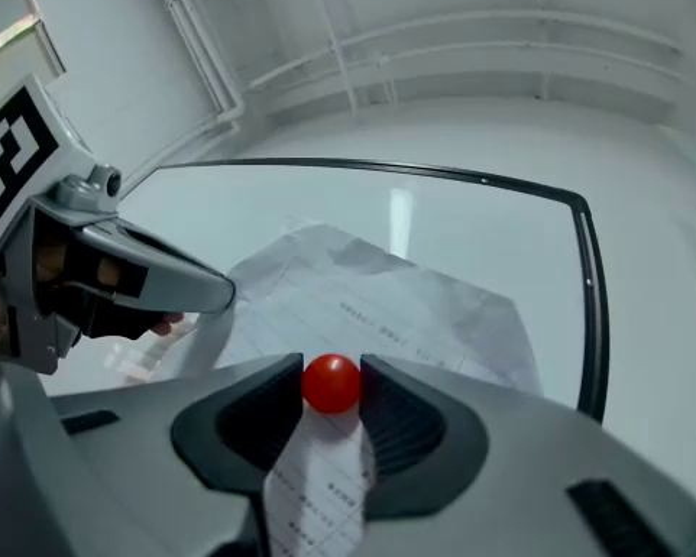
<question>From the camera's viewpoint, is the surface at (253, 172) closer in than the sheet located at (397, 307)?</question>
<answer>No</answer>
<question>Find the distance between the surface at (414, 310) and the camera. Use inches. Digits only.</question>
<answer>4.7</answer>
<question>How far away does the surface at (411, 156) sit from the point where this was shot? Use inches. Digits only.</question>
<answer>32.9</answer>
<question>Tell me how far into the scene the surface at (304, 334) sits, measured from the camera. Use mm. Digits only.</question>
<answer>128</answer>
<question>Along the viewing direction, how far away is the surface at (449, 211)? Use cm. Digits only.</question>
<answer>15.6</answer>
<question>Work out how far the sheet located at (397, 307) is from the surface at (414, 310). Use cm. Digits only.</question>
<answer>1.0</answer>
